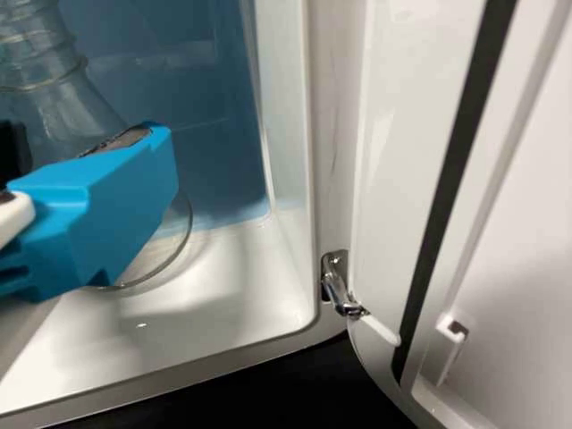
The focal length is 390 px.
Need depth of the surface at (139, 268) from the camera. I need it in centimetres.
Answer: 23.2
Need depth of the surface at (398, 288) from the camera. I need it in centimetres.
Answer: 13.5
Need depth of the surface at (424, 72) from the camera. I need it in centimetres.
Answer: 8.8
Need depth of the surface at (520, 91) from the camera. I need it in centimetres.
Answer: 7.4
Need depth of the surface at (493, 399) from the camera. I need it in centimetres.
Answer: 13.2
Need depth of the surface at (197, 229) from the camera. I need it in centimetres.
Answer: 25.2
